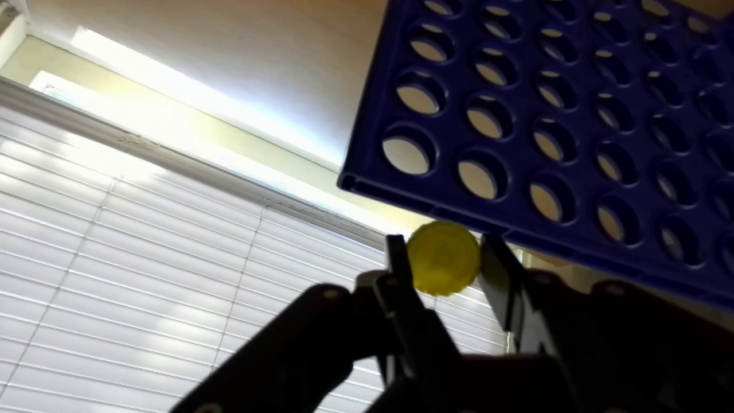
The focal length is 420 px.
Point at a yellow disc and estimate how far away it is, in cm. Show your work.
Pixel: (443, 263)
Edge pixels: (438, 220), (451, 295)
Size in the image = √((451 − 438)² + (295 − 220)²) = 76 px
Actual size ≈ 2.8 cm
Distance = focal length × actual size / size in the image = 420 × 2.8 / 76 = 15.5 cm
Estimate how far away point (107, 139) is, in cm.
55.3
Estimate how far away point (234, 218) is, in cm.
60.5
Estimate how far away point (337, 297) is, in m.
0.11
